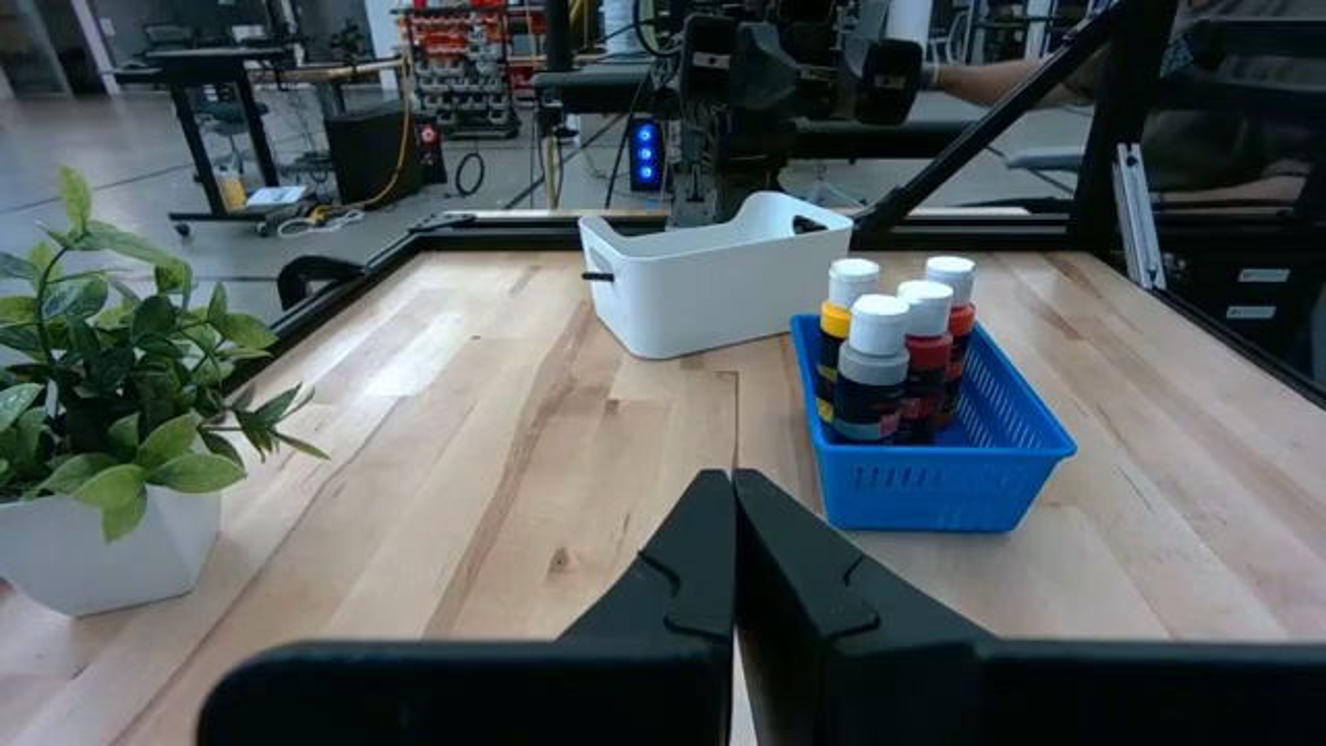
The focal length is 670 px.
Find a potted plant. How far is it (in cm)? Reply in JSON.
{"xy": [168, 463], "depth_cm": 24.8}
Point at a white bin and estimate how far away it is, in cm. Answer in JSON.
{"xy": [707, 291], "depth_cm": 48.5}
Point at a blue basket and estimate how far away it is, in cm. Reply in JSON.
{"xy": [956, 485], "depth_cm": 30.2}
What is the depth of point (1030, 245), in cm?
71.0
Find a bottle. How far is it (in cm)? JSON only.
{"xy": [873, 355], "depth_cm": 32.0}
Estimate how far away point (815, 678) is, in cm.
6.3
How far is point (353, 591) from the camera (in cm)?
30.6
